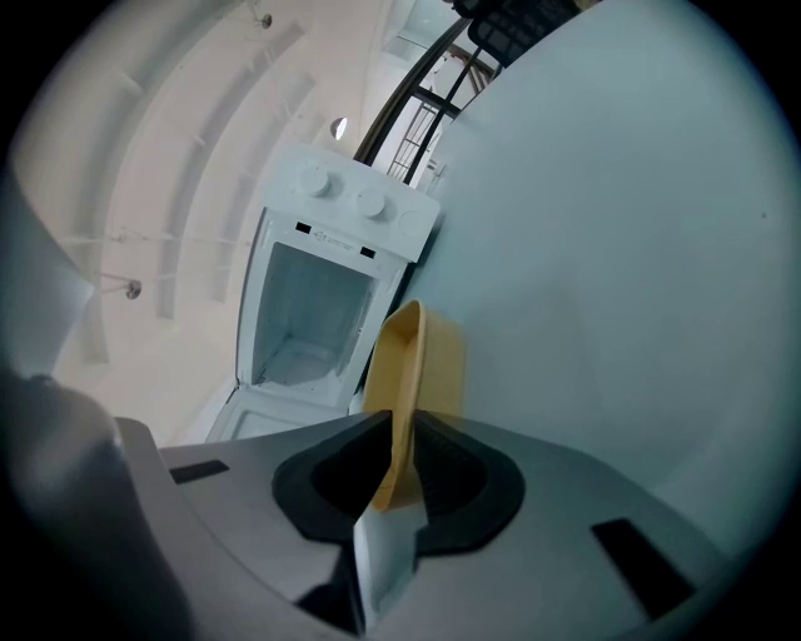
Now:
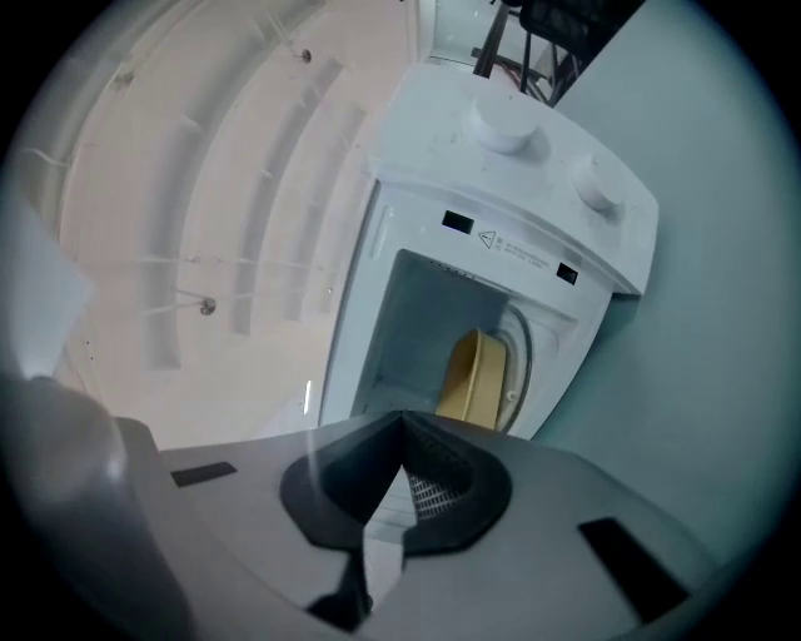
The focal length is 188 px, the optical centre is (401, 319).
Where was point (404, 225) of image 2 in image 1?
[277, 229]
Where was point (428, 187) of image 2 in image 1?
[285, 212]
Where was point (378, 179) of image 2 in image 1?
[265, 206]
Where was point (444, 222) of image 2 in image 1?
[296, 228]
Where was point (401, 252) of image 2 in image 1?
[276, 243]
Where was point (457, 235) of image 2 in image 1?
[302, 235]
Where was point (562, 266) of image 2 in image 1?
[364, 248]
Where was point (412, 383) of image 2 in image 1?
[316, 339]
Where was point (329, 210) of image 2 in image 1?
[262, 182]
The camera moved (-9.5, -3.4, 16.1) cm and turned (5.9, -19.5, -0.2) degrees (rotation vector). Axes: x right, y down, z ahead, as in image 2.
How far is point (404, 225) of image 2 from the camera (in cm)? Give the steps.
In image 1: (277, 229)
Lens distortion: too large to triangulate
Depth by eye ≈ 13.5 cm
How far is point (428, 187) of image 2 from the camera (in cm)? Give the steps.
In image 1: (285, 212)
Lens distortion: too large to triangulate
Depth by eye ≈ 11.2 cm
